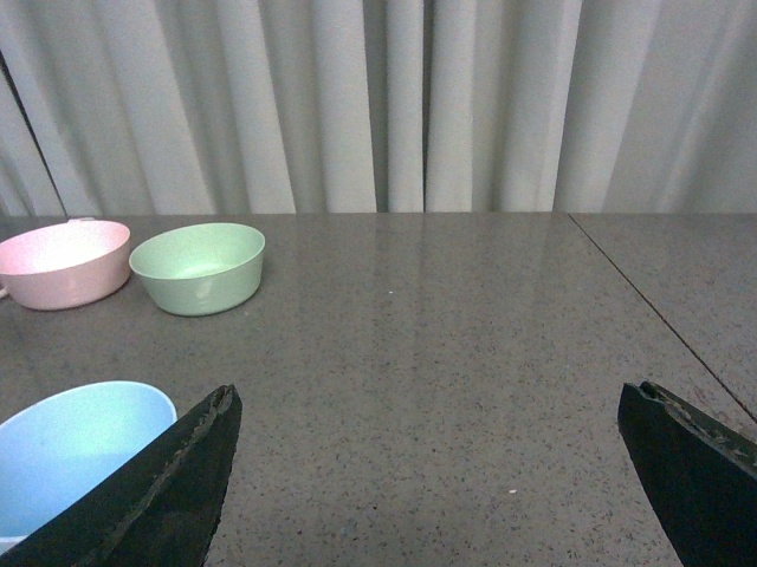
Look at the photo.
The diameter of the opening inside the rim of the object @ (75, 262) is 11 cm.
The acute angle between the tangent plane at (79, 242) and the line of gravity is 28°.
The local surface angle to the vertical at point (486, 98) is 4°.
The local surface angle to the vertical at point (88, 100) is 6°.
